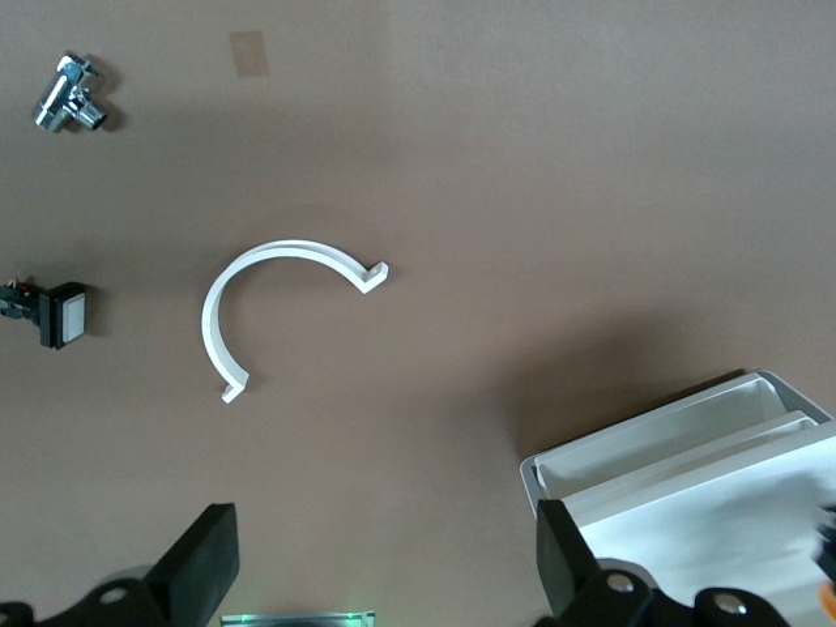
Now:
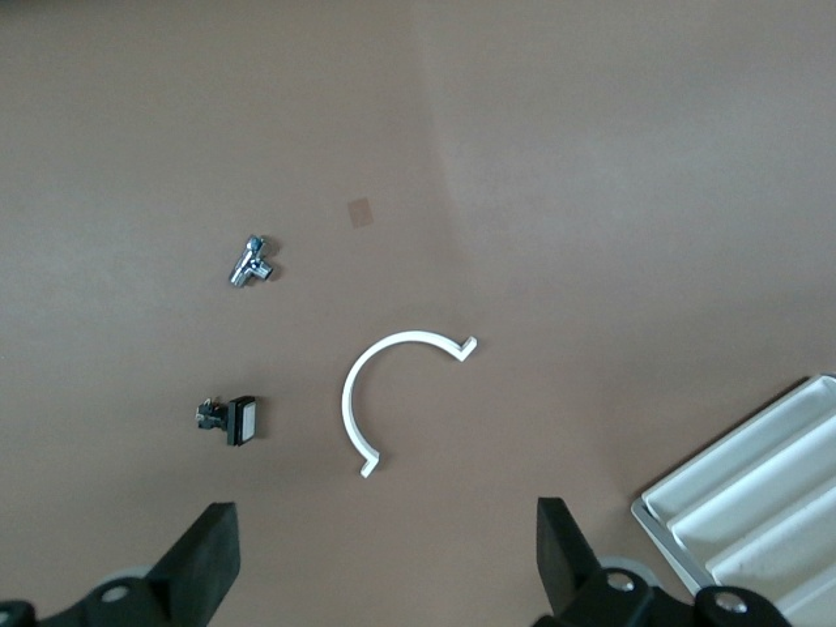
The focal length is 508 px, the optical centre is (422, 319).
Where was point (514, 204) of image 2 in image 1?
[477, 92]
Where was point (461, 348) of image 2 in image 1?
[367, 276]
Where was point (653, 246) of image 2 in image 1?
[640, 192]
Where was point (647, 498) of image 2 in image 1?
[539, 460]
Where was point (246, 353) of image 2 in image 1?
[69, 227]
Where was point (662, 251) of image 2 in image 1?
[648, 201]
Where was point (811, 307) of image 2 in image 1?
[783, 300]
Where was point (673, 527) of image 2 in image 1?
hidden
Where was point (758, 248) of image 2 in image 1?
[758, 221]
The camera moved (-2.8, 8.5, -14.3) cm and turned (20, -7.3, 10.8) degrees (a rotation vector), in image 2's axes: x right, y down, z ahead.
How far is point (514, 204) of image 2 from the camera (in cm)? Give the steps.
Match in image 1: (477, 92)
Lens distortion: small
Without the rotation = (477, 92) rotated by (-20, 7.3, -10.8) degrees = (511, 269)
Shift in y = 269 - 204 = 65 px
Pixels from centre = 269 - 319 = -50 px
Depth = (focal length × move down - pixels from centre × move ahead) / shift = (508 × 8.5 - (-50) × (-14.3)) / 65 = (4318 - 715) / 65 = 3603 / 65 = 55.4 cm
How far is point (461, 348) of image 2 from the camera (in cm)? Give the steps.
Match in image 1: (367, 276)
Lens distortion: small
Without the rotation = (367, 276) rotated by (-20, 7.3, -10.8) degrees = (441, 461)
Shift in y = 461 - 348 = 113 px
Pixels from centre = 461 - 319 = 142 px
Depth = (focal length × move down - pixels from centre × move ahead) / shift = (508 × 8.5 - 142 × (-14.3)) / 113 = (4318 - (-2030.6)) / 113 = 6348.6 / 113 = 56.2 cm
